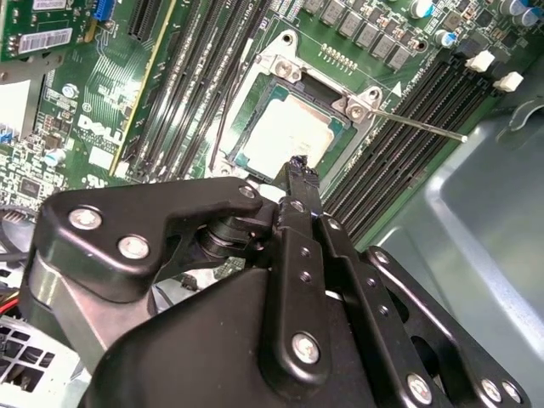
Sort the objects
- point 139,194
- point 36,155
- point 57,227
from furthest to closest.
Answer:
1. point 36,155
2. point 139,194
3. point 57,227

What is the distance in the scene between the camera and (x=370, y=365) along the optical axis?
7.4 cm

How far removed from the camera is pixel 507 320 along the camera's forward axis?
13.4 cm

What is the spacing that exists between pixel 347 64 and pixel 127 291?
0.525ft

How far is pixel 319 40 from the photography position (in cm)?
17.2

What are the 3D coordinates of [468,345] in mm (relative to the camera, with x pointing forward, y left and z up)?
(94, -56, -40)

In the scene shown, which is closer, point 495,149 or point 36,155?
point 495,149

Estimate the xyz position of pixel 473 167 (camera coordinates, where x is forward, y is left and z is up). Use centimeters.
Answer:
(19.1, -11.6, 2.0)

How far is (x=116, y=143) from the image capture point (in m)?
0.204

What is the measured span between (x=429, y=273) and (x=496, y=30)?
0.424 feet

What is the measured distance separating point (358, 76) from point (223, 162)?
0.091 meters

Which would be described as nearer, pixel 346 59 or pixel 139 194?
pixel 139 194

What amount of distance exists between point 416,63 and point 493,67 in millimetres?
36

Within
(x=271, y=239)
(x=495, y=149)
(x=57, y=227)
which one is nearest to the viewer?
(x=57, y=227)

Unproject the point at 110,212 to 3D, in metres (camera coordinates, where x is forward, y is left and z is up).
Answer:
(0.074, 0.035, -0.002)

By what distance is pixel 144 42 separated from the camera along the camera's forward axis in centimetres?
17.5

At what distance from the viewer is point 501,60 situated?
170 millimetres

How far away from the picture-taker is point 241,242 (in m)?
0.111

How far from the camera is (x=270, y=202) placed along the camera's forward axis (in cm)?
12.8

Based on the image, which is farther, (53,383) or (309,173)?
(53,383)

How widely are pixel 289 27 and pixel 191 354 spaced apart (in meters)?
0.162

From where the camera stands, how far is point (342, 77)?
0.182 metres
